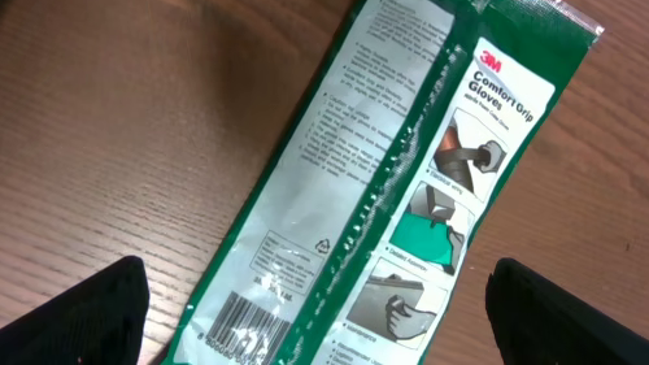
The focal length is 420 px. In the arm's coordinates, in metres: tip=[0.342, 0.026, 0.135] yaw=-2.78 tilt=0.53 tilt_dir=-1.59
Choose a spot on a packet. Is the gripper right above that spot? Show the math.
Packet: pixel (460, 46)
Where the gripper would land: (260, 201)
Error right in the image ≈ 0.113 m
Error up in the image ≈ 0.089 m
Image right, in the arm's axes = (cos(yaw), sin(yaw)) = (cos(-2.78), sin(-2.78)) = (-0.935, -0.354)
Image up, in the arm's axes = (-sin(yaw), cos(yaw)) = (0.354, -0.935)
Move = error right · image right + error up · image up = 0.113 · (-0.935, -0.354) + 0.089 · (0.354, -0.935) = (-0.074, -0.123) m
Goal = tip + move = (0.342, 0.026) + (-0.074, -0.123) = (0.268, -0.097) m
Distance to move = √((-0.074)² + (-0.123)²) = 0.144 m
Lined up (within 0.02 m)? 0.144 ≥ 0.02, so no
